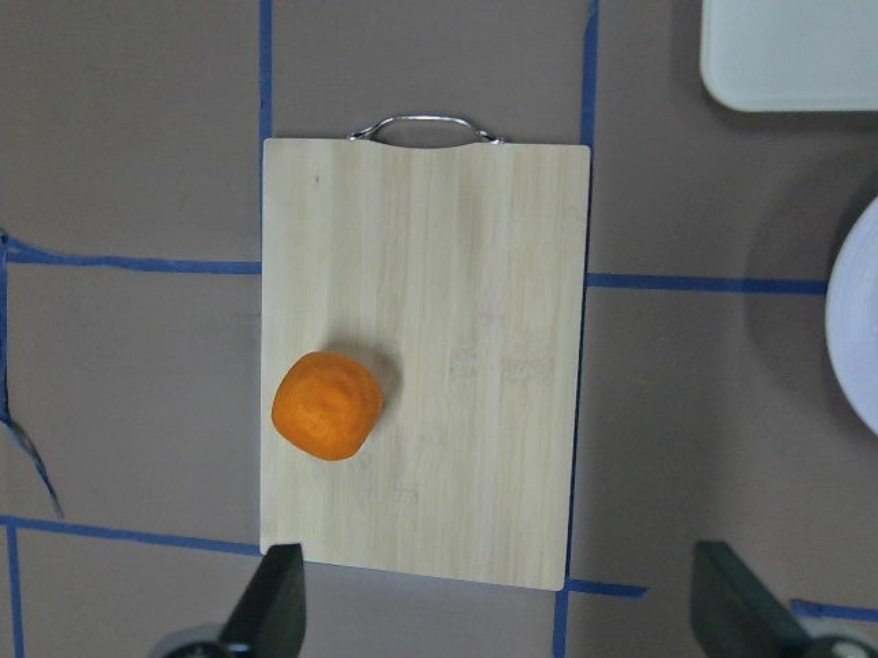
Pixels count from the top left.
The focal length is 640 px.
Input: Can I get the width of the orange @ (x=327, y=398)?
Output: around 0.069 meters
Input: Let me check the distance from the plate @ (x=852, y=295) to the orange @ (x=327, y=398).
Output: around 0.349 meters
